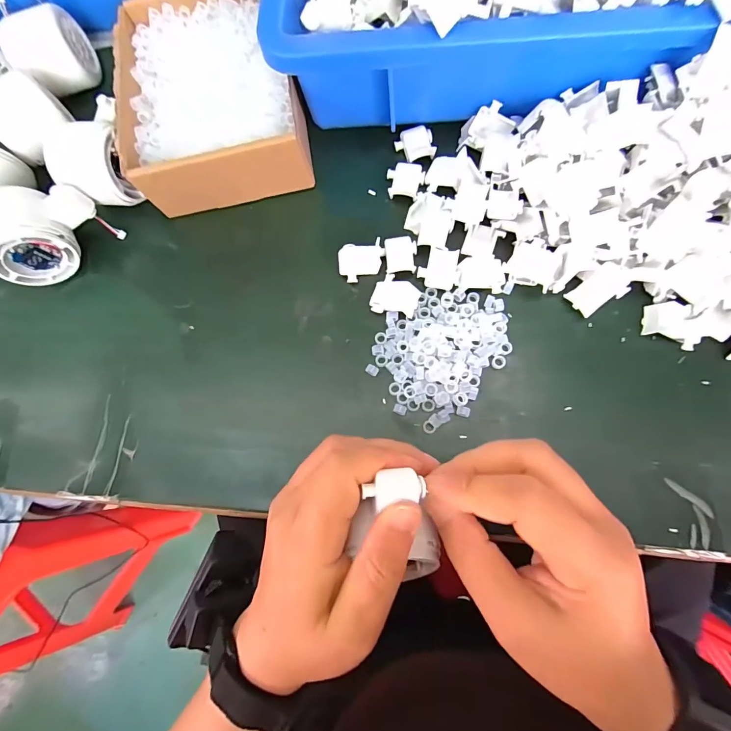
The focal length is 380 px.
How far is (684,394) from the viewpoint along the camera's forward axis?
0.814ft

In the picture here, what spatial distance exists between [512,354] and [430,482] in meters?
0.13

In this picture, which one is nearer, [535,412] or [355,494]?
[355,494]

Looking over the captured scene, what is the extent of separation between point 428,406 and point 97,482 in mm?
242

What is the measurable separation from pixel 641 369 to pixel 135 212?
0.41 meters

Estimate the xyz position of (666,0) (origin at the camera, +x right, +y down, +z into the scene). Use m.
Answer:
(0.170, -0.206, 0.216)

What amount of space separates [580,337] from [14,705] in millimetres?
1606

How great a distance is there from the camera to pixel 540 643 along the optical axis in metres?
0.16

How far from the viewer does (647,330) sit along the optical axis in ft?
0.84

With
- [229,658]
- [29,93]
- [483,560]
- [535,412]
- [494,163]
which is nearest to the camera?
[483,560]

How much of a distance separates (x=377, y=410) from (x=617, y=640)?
167 mm

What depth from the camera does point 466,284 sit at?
0.913 ft

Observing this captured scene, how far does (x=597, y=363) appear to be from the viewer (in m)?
0.26

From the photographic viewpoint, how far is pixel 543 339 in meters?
0.27

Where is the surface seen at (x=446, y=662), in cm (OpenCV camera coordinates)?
(6.5, 23.7, 30.5)

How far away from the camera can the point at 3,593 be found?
58.3 centimetres

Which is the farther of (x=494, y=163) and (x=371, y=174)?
(x=371, y=174)

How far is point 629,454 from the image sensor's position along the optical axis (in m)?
0.24

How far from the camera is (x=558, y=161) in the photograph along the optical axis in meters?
0.26

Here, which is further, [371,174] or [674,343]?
[371,174]

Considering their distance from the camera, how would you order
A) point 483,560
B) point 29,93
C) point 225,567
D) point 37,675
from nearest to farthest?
point 483,560, point 225,567, point 29,93, point 37,675

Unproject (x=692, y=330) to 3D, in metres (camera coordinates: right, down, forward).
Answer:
(0.214, -0.023, 0.250)

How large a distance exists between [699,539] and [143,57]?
52.7 cm
